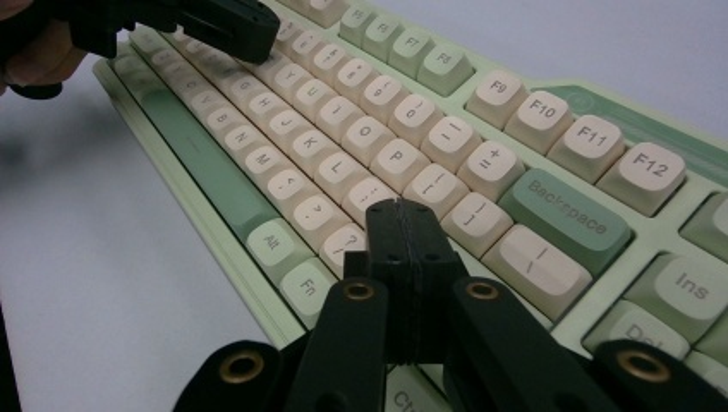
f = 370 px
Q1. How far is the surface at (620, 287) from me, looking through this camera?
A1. About 107 mm from the camera.

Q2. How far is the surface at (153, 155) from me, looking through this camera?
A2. About 183 mm from the camera.

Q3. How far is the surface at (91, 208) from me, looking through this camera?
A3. About 202 mm from the camera.

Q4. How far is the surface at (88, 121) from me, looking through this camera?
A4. About 247 mm from the camera.

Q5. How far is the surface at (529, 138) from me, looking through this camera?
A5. About 134 mm from the camera.

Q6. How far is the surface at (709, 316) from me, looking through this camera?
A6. About 93 mm from the camera.

